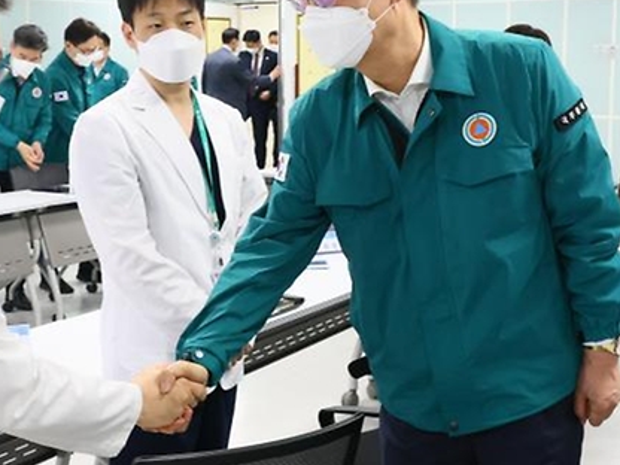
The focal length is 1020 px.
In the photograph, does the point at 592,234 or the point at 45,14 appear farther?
the point at 45,14

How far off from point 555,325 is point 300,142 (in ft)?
1.80

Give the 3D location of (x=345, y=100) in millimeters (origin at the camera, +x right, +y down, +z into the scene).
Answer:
(61, -238, 1856)

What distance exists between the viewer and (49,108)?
6.53 metres

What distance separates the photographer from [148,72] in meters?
2.46

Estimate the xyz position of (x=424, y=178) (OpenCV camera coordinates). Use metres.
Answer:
(0.19, -0.09, 1.76)

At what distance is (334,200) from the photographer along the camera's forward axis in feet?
5.99

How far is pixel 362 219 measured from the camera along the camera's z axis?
1822 mm

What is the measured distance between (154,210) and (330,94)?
0.71 m

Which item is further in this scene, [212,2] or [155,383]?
[212,2]

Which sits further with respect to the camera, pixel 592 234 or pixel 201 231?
pixel 201 231

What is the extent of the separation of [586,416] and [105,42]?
5.41 meters

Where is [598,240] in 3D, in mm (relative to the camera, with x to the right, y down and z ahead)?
(477, 13, 1773)

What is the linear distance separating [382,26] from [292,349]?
1746 mm

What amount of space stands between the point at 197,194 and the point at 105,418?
3.51 feet

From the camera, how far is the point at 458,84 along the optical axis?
1.73 meters

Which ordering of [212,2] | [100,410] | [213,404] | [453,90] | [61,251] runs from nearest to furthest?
[100,410], [453,90], [213,404], [61,251], [212,2]

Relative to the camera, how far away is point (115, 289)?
2417 millimetres

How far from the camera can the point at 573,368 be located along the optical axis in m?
1.85

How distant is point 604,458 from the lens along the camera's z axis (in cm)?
421

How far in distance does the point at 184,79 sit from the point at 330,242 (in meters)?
2.10

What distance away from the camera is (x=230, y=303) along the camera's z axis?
77.8 inches

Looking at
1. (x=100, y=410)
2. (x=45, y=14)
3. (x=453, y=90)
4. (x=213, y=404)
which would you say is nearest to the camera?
(x=100, y=410)
